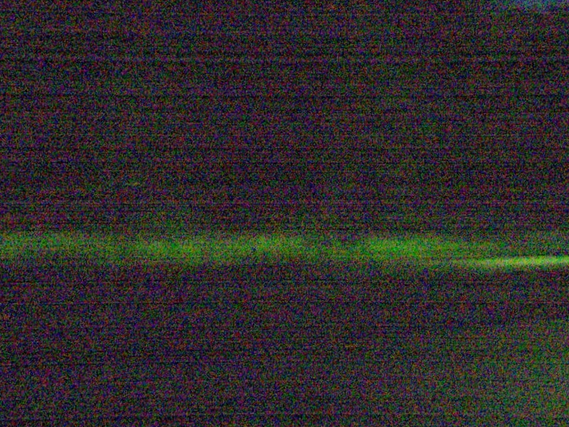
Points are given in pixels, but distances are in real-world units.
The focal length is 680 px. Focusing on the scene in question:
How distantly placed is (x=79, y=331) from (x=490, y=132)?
29.0m

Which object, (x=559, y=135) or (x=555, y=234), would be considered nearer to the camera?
(x=555, y=234)

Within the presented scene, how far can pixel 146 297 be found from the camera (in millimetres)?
3243

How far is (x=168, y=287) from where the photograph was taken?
3.26 m

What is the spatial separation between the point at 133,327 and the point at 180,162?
23.6 meters

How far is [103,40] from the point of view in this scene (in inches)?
1009

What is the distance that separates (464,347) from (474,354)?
8cm

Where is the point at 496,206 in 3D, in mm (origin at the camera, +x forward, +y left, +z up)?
(33549, -10679, 324)

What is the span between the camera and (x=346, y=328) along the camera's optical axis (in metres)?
3.46

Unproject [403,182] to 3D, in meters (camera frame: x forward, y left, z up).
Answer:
(28.11, -4.99, 1.26)

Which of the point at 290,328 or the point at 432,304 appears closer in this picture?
the point at 290,328

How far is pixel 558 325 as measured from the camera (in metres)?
3.94

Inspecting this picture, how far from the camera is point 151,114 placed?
2509cm

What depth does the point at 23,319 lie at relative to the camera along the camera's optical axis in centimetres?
286

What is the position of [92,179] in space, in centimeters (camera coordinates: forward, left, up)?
(2492, 685, 118)

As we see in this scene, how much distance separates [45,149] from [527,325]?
23886mm

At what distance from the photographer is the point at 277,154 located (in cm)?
2766

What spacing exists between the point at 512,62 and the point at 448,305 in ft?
96.3

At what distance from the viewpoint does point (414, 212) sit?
101 feet

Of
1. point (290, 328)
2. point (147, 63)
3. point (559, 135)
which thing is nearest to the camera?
point (290, 328)

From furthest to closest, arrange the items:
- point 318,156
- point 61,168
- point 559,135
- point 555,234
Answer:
point 559,135
point 555,234
point 318,156
point 61,168

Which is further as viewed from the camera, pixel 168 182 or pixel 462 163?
pixel 462 163

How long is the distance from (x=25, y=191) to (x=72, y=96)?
3781 mm
